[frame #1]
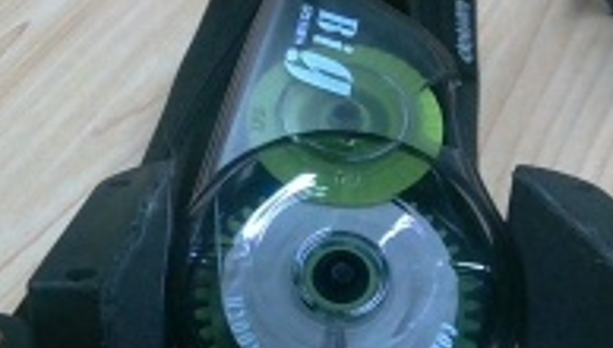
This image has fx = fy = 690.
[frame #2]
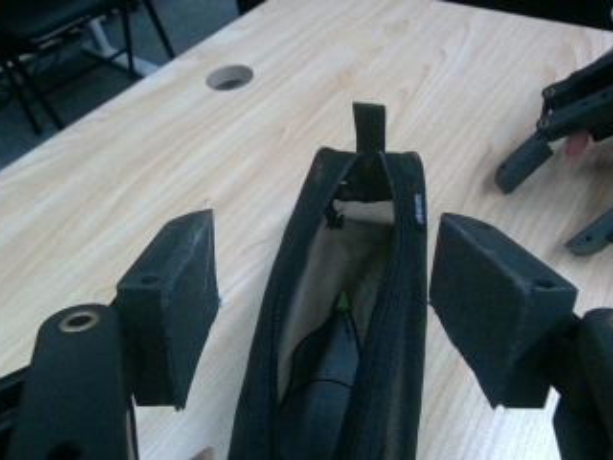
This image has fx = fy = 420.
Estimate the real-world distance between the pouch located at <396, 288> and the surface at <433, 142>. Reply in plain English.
As the crow flies, the pouch located at <396, 288> to the surface at <433, 142> is 20.2 cm.
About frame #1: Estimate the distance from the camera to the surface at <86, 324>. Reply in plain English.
From where the picture was taken, the surface at <86, 324> is about 6.8 cm away.
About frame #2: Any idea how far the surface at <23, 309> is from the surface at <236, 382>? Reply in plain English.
The 3D distance between the surface at <23, 309> and the surface at <236, 382> comes to 15.6 cm.
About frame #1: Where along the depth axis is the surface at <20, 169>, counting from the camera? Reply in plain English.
The surface at <20, 169> is at a depth of 21.7 cm.
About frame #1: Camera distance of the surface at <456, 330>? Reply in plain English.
The surface at <456, 330> sits 8.7 cm from the camera.
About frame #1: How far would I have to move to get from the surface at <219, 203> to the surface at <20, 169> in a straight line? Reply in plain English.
The estimated distance from the surface at <20, 169> to the surface at <219, 203> is 15.0 cm.
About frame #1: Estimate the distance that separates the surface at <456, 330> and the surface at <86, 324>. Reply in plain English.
The surface at <456, 330> and the surface at <86, 324> are 4.6 cm apart.
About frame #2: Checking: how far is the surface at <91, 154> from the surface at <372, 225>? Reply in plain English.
The surface at <372, 225> lies at a distance from the surface at <91, 154> of about 26.3 cm.
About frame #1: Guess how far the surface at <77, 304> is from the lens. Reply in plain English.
In camera coordinates, the surface at <77, 304> has a depth of 6.7 cm.
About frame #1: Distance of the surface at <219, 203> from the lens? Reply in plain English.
Seen from the camera, the surface at <219, 203> lies at a depth of 9.0 cm.
